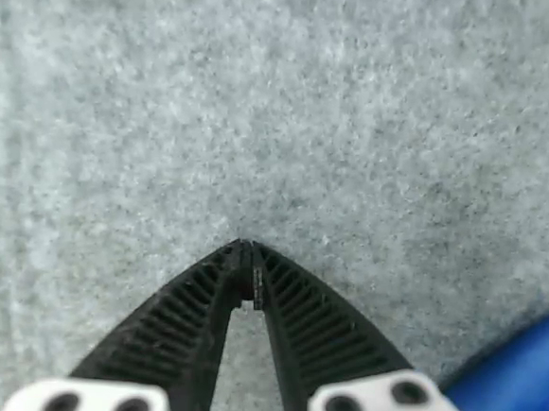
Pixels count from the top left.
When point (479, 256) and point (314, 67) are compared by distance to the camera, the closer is point (314, 67).
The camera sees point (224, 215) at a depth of 0.126 meters.
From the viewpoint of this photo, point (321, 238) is 0.131 meters away.
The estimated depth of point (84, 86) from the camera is 0.112 meters.
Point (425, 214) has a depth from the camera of 0.132 meters.
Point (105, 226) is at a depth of 0.123 meters.
